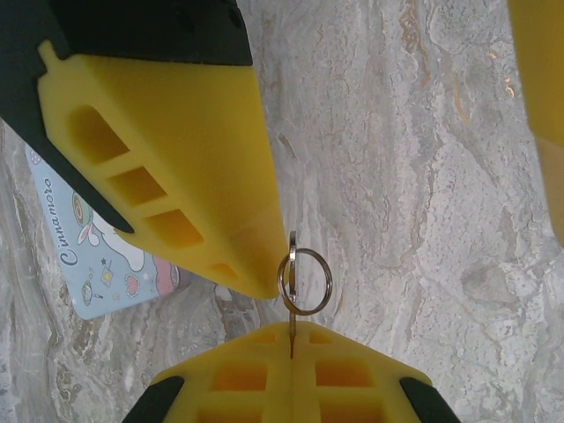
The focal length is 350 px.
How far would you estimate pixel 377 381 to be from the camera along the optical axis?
0.208 feet

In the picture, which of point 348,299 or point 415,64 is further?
point 348,299

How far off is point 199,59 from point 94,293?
277 millimetres

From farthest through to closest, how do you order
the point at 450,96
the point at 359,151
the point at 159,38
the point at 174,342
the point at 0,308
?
the point at 0,308, the point at 174,342, the point at 359,151, the point at 450,96, the point at 159,38

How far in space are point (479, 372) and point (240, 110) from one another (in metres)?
0.259

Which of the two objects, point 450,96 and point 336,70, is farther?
point 336,70

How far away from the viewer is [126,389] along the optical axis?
1.306ft

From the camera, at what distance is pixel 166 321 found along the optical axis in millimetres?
362

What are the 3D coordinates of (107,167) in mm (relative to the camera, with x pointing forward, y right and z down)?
(65, -34, -8)

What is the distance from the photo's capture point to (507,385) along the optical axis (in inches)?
9.40

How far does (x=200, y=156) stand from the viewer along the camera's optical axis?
71 mm

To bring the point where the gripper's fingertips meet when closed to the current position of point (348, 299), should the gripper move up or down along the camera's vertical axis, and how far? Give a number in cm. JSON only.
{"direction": "down", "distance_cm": 3.6}

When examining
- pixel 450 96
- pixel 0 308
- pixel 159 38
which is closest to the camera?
pixel 159 38

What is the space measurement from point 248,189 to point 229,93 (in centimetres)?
2.4

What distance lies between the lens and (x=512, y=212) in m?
0.229

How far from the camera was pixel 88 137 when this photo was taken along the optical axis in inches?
2.54

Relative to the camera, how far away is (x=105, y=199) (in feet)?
0.236

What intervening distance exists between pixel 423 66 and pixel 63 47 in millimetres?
244

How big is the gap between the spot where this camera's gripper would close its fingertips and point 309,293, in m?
0.204

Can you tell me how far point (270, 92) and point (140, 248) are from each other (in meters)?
0.238

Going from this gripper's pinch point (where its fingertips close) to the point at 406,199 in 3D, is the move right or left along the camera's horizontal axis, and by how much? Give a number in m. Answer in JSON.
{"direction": "right", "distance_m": 0.088}

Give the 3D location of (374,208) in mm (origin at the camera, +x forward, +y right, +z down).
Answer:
(265, 67, -3)

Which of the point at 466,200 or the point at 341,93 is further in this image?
the point at 341,93

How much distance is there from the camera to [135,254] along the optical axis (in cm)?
26.8

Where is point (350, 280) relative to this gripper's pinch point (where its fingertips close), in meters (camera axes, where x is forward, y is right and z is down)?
(0.185, 0.050, 0.020)

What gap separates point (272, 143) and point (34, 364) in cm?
46.2

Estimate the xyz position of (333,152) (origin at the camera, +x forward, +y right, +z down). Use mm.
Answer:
(274, 37, -47)
